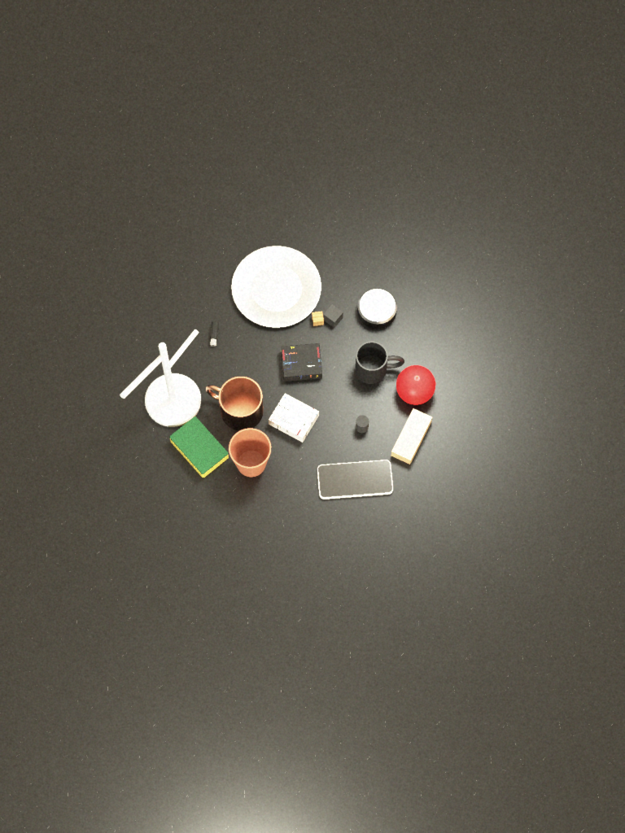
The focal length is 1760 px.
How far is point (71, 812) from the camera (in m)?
3.442
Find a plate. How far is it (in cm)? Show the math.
Position in the image: (276, 286)
Endpoints: (232, 286), (321, 286)
Size in pixels = 321 - 232 = 89 px
True size ~ 19.3 cm
Depth = focal length * true size / size in pixels = 1760 * 19.3 / 89 = 381.7 cm
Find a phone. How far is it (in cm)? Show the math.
Position in the image: (355, 479)
Endpoints: (319, 482), (392, 476)
Size in pixels = sqrt((392 - 319)**2 + (482 - 476)**2) = 73 px
True size ~ 15.3 cm
Depth = focal length * true size / size in pixels = 1760 * 15.3 / 73 = 368.9 cm
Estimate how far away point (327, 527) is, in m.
3.648
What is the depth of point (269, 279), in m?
3.843
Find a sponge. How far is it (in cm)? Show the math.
Position in the image: (198, 447)
Endpoints: (181, 427), (216, 466)
Size in pixels = sqrt((216 - 181)**2 + (466 - 427)**2) = 52 px
True size ~ 11.3 cm
Depth = focal length * true size / size in pixels = 1760 * 11.3 / 52 = 382.5 cm
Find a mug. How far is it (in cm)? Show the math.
Position in the image: (239, 403)
Endpoints: (230, 379), (245, 428)
Size in pixels = sqrt((245 - 230)**2 + (428 - 379)**2) = 51 px
True size ~ 10.8 cm
Depth = focal length * true size / size in pixels = 1760 * 10.8 / 51 = 372.7 cm
